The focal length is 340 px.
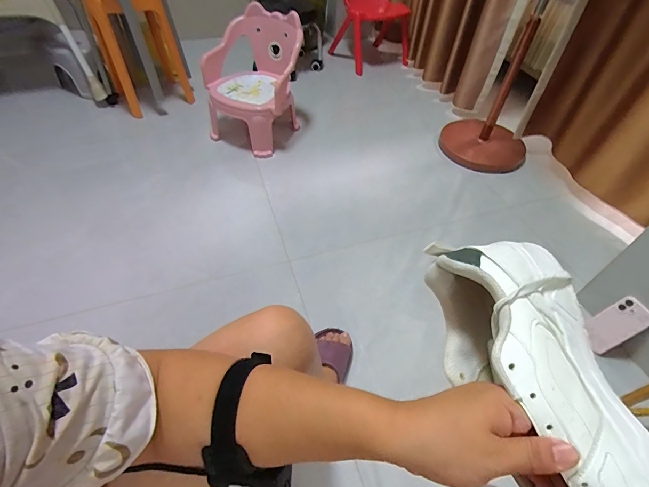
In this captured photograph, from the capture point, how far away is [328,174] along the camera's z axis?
1314 millimetres

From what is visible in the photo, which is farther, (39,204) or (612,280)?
(39,204)

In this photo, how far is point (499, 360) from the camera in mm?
238

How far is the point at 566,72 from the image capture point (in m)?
1.196

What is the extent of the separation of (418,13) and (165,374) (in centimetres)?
213.7

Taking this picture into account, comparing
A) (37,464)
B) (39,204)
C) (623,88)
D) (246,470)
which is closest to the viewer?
(37,464)

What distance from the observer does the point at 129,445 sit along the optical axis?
242 mm

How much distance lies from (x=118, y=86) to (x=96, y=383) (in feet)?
6.284

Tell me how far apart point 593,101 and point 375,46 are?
1.474 meters

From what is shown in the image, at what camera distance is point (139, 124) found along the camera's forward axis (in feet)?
4.806

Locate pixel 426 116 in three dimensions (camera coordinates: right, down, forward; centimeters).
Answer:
(51.5, -63.8, 170.7)

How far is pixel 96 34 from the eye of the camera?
4.655 feet

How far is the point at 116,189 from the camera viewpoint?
1261 mm

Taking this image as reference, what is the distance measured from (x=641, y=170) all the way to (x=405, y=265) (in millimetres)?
822

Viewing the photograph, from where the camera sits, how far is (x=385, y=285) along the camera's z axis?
3.163 ft

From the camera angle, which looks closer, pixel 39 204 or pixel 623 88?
pixel 623 88

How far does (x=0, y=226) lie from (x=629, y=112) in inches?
81.83

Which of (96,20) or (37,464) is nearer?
(37,464)

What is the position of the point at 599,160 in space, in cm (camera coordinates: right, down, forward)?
(95.8, -28.8, 116.9)

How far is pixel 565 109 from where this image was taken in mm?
1268

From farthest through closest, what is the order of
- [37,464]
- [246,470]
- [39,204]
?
[39,204], [246,470], [37,464]

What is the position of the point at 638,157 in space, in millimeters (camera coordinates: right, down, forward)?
(988, -272, 1054)

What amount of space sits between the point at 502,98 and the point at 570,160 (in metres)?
0.341
